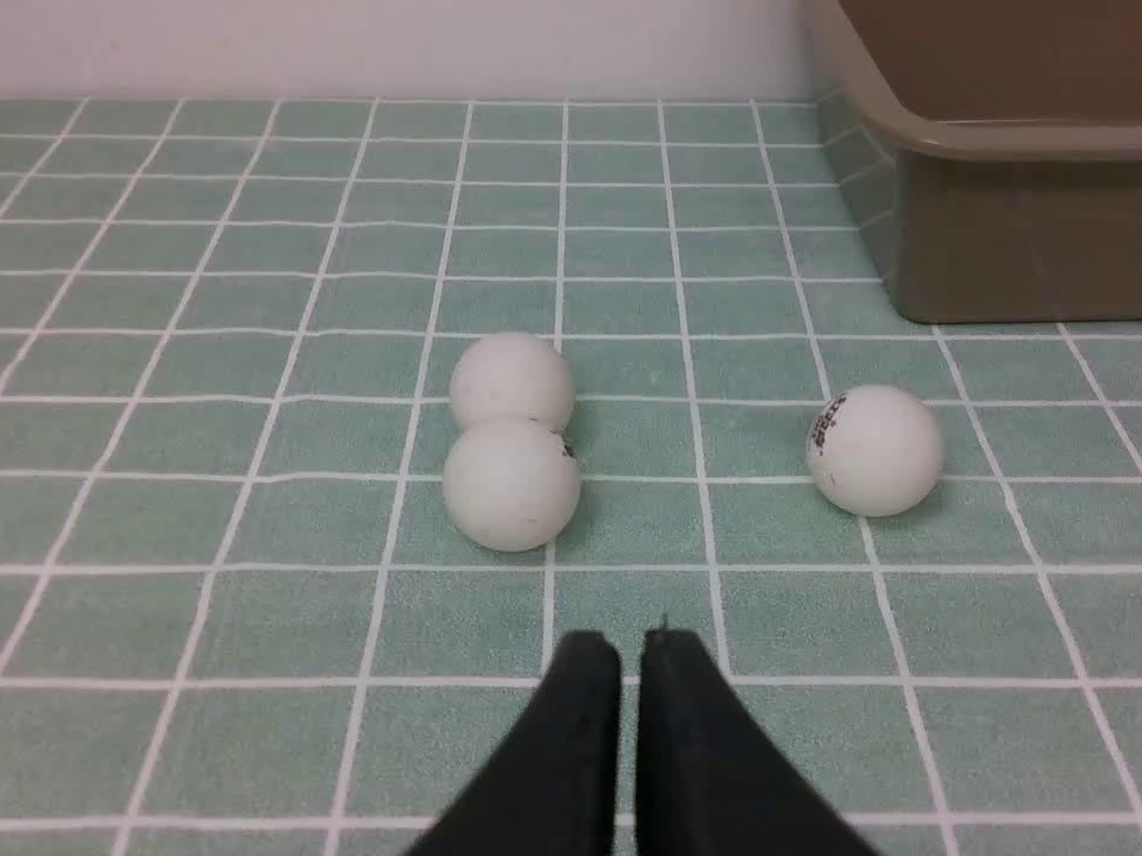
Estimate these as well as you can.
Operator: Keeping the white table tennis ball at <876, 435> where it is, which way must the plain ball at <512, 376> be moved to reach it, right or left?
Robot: right
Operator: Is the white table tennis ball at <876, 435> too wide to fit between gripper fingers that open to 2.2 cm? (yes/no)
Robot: yes
